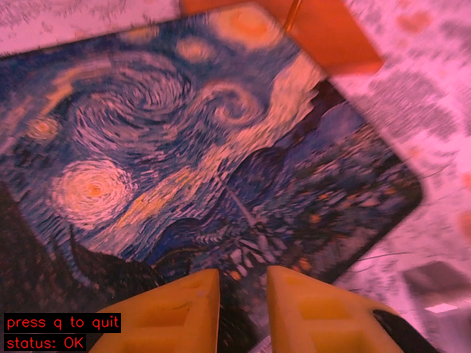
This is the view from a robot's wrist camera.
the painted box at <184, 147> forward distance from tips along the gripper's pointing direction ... 0.062 m
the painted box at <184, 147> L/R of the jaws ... left
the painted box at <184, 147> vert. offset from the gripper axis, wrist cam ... 0.024 m up
